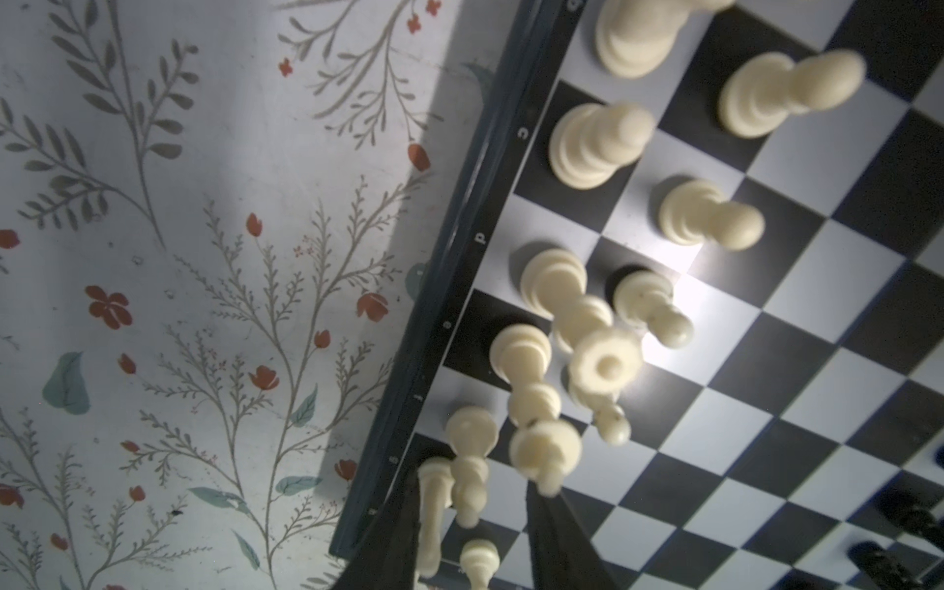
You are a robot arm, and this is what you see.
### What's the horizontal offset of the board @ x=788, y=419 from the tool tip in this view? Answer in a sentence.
Measured sideways from the fingers, the position of the board @ x=788, y=419 is 108 mm to the right.

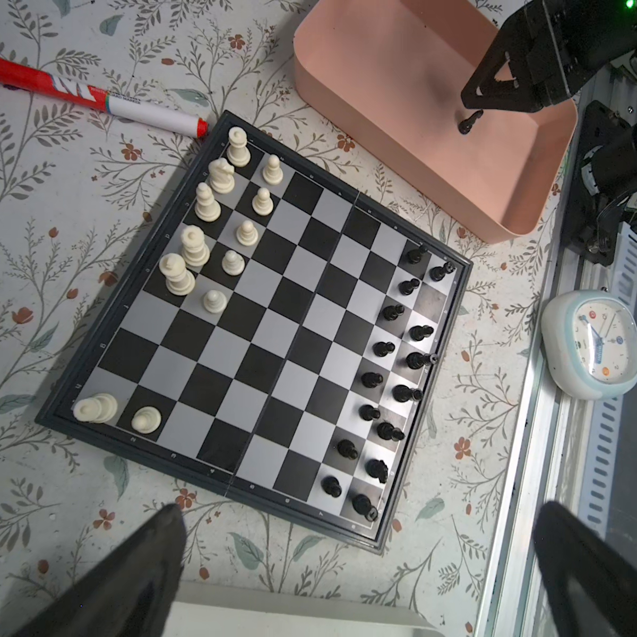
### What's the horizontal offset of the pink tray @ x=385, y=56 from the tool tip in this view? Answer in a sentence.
Measured sideways from the fingers, the position of the pink tray @ x=385, y=56 is 33 mm to the right.

